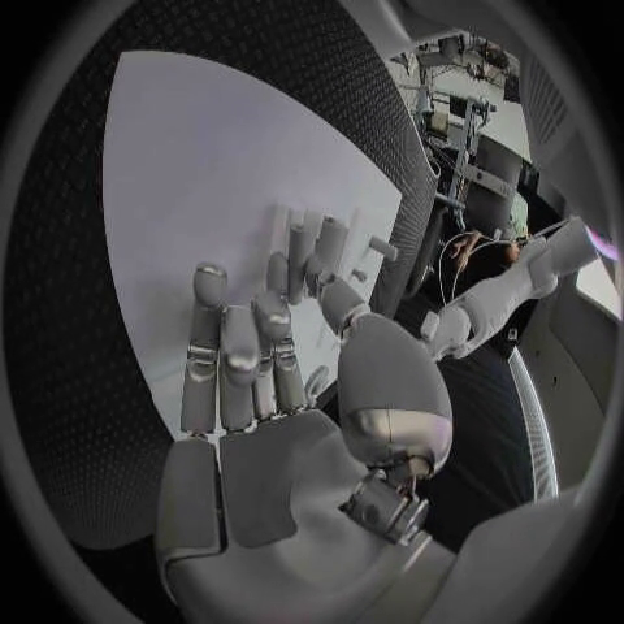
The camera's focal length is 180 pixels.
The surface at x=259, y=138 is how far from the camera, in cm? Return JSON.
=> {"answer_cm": 9.1}
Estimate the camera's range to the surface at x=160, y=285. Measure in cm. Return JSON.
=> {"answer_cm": 8.7}
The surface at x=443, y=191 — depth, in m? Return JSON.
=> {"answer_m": 0.904}
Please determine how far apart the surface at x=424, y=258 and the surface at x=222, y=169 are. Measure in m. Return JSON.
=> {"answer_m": 1.491}
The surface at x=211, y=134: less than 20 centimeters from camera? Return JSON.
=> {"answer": true}
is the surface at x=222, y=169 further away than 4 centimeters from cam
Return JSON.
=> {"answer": true}
